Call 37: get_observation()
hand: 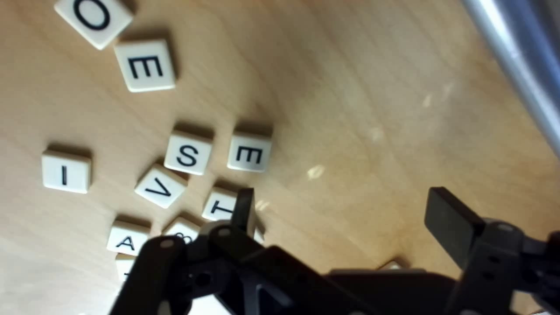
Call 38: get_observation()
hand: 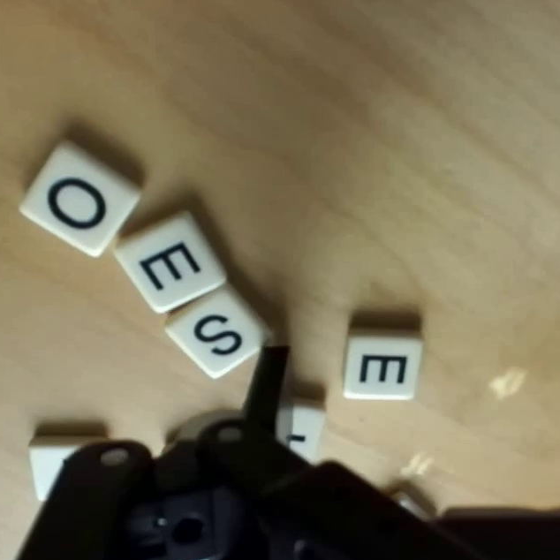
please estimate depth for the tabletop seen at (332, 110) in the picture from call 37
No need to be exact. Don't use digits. Six inches.
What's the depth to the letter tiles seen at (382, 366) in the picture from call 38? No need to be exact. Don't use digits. Six inches.
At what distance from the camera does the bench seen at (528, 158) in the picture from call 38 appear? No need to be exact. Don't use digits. Six inches.
